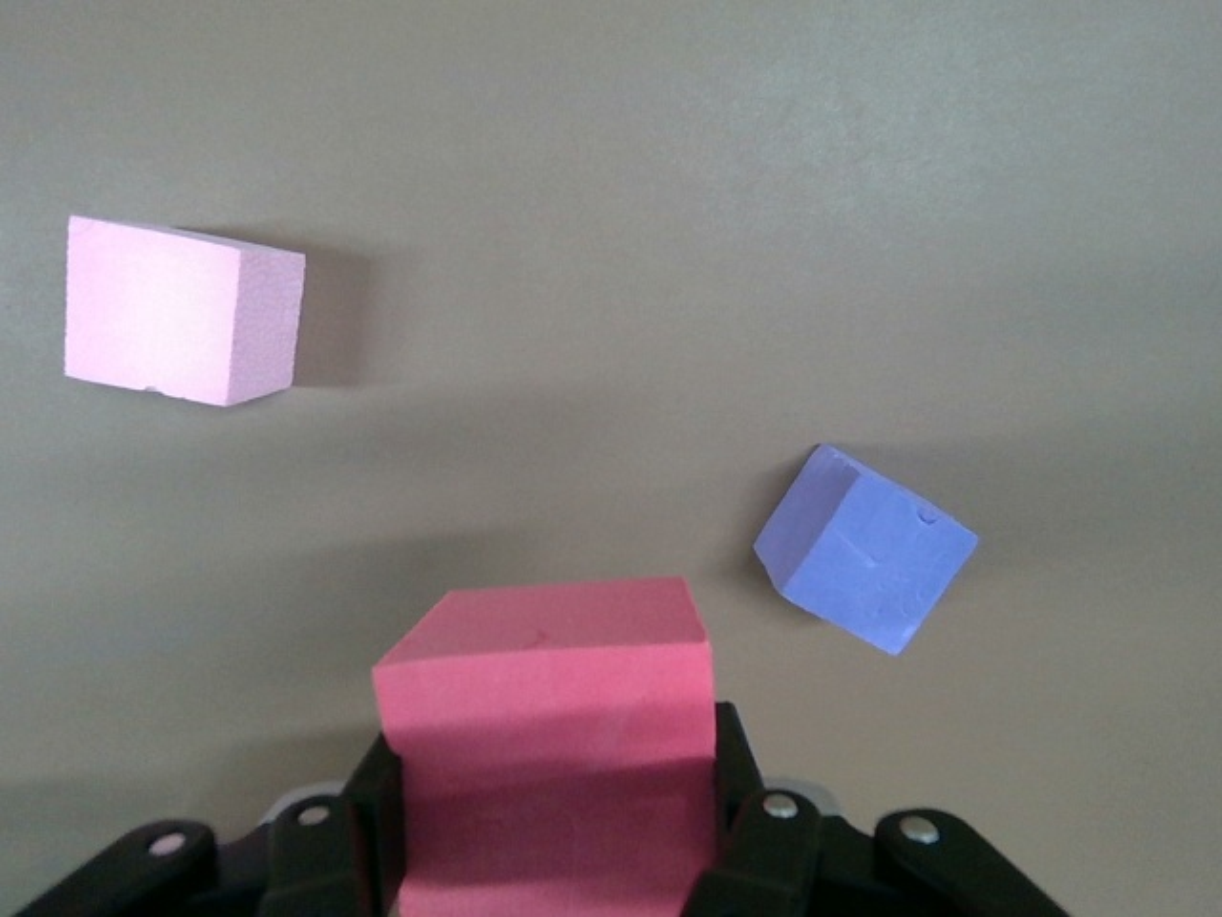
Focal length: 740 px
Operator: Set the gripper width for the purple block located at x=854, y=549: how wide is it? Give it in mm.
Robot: 76 mm.
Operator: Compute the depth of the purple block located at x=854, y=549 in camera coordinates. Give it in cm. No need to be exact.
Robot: 30 cm.
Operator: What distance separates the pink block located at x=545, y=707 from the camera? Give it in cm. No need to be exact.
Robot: 13 cm.
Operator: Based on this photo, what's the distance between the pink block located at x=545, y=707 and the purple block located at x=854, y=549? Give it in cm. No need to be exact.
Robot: 20 cm.
